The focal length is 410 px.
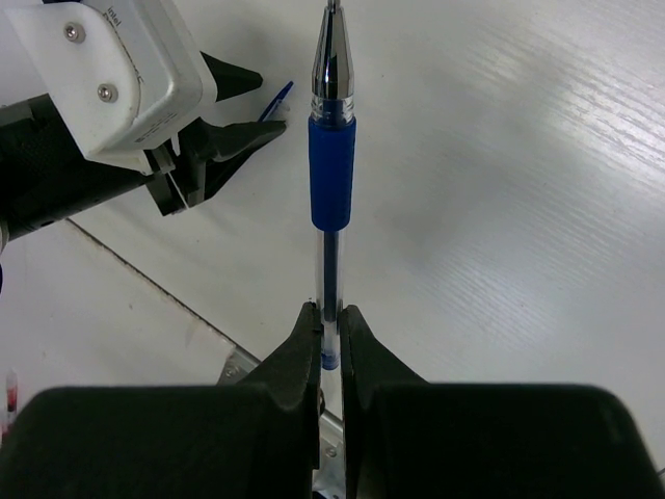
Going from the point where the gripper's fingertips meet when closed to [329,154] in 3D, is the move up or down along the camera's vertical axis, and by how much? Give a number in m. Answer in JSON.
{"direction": "up", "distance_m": 0.043}

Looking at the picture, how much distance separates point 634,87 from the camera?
0.209m

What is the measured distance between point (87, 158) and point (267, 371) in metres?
0.107

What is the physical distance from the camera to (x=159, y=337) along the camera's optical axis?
43.2cm

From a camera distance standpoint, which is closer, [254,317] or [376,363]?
[376,363]

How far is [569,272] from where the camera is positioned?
0.829ft

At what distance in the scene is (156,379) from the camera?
46.2 cm

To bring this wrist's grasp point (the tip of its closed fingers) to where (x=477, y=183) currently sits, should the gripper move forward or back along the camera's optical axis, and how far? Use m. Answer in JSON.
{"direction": "forward", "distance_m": 0.107}

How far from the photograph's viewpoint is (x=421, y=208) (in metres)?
0.276

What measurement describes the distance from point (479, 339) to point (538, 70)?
177 mm

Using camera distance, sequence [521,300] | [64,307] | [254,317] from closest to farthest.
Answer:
[521,300]
[254,317]
[64,307]

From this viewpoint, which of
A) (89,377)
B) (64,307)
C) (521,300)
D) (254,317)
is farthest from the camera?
(89,377)

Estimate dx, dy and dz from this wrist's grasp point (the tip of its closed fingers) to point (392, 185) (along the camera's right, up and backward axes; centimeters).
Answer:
(3.8, 6.8, -12.9)

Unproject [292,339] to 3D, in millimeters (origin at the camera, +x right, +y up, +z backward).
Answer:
(-13, -23, -109)

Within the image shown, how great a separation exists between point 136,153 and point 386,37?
0.166m

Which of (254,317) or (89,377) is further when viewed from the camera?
(89,377)

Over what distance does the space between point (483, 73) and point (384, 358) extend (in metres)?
0.202

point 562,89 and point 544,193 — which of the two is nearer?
point 562,89

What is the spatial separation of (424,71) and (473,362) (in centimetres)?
20.3

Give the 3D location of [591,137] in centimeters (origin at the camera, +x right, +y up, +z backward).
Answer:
(13.9, 6.5, -22.4)

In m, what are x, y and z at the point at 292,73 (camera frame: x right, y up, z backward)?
(-0.032, 0.124, -0.278)

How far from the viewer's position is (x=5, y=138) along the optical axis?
18.1 cm

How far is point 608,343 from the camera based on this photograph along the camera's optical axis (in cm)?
25.8

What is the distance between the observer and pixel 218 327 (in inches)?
15.58

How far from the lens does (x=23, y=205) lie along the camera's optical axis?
0.191 meters

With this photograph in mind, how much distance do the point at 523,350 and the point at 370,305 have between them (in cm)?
11.3

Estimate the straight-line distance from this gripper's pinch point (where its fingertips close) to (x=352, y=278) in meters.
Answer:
0.168
